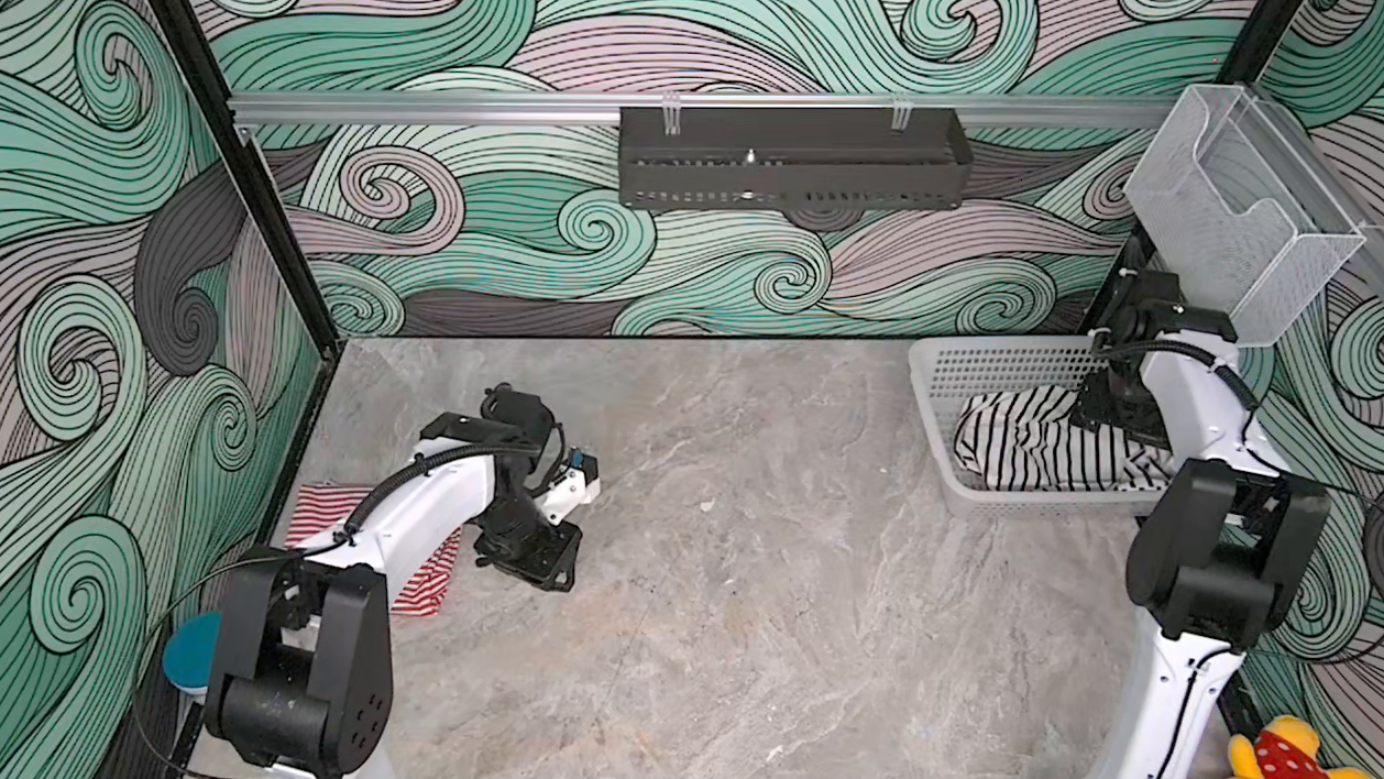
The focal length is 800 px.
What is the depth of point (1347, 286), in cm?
80.5
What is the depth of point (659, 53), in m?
0.935
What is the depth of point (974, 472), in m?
1.049
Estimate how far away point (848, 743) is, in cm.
85.5
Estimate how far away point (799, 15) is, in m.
0.900
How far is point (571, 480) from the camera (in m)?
0.849
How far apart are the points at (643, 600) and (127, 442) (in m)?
0.580
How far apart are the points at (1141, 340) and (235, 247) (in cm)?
105.0
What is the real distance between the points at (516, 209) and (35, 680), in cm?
74.4
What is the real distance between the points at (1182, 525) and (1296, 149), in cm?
52.2
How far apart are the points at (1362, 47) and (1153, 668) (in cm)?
65.8
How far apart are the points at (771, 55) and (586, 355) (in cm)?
50.2
